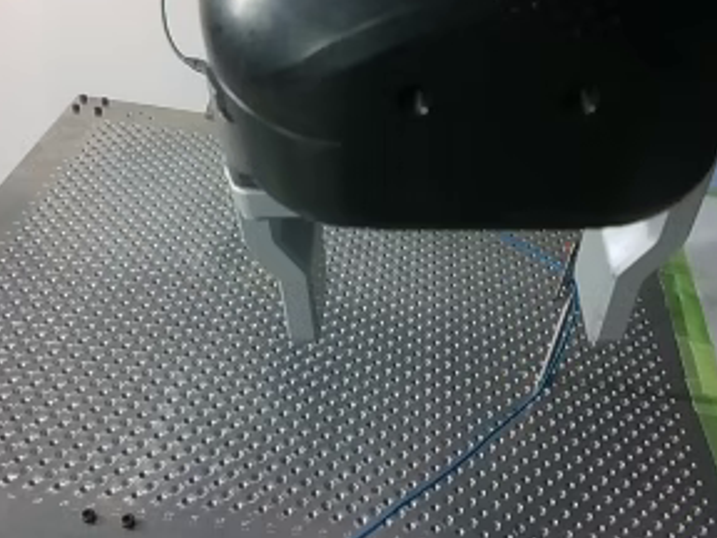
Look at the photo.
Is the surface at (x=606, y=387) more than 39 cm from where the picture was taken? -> Yes
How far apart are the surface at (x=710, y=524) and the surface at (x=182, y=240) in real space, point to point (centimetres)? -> 61.1 cm
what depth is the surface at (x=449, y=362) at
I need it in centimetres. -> 76.0 cm
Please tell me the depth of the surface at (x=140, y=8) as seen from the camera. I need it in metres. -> 1.501 m
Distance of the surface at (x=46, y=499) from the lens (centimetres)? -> 59.7 cm
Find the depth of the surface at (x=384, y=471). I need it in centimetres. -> 64.6 cm
